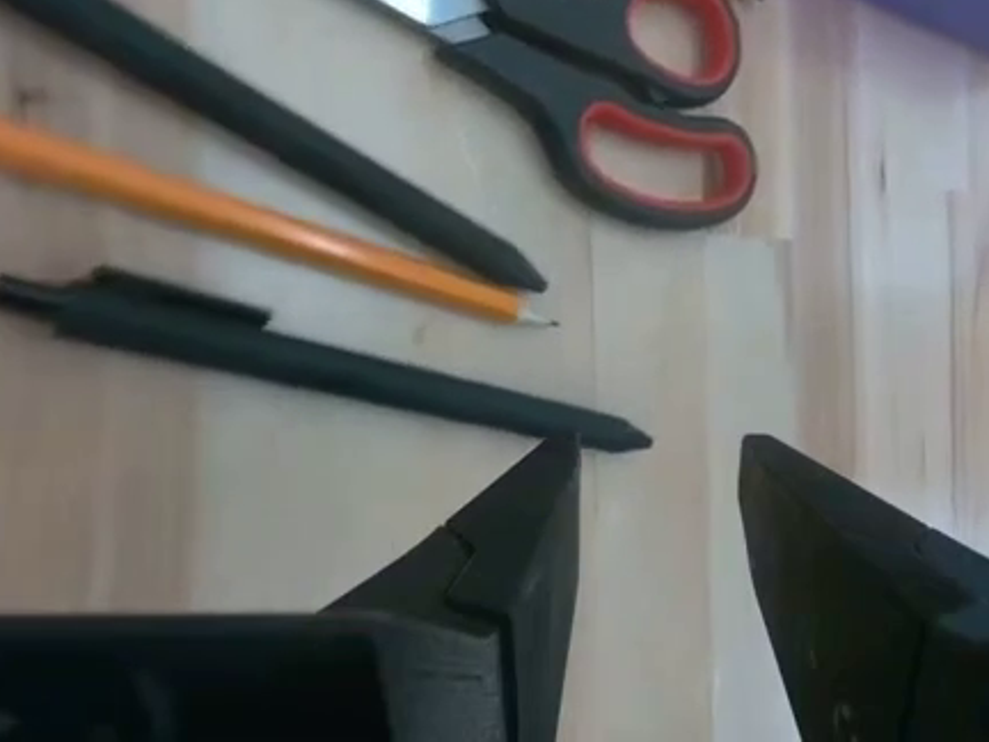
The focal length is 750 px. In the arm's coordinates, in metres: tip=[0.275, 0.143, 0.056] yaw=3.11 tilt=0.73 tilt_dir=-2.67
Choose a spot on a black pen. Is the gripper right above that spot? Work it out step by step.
Black pen: pixel (319, 353)
Spot straight below the gripper: (447, 411)
Offset right in the image ≈ -0.028 m
Offset up in the image ≈ 0.014 m
Image right, in the arm's axes = (cos(yaw), sin(yaw)) = (cos(3.11), sin(3.11)) = (-1.000, 0.032)
Image up, in the arm's axes = (-sin(yaw), cos(yaw)) = (-0.032, -1.000)
Move = offset right · image right + offset up · image up = -0.028 · (-1.000, 0.032) + 0.014 · (-0.032, -1.000) = (0.028, -0.015) m
New position = tip + move = (0.275, 0.143) + (0.028, -0.015) = (0.303, 0.128) m
Distance to move = √(0.028² + (-0.015)²) = 0.032 m
Lined up (within 0.02 m)? 0.032 ≥ 0.02, so no
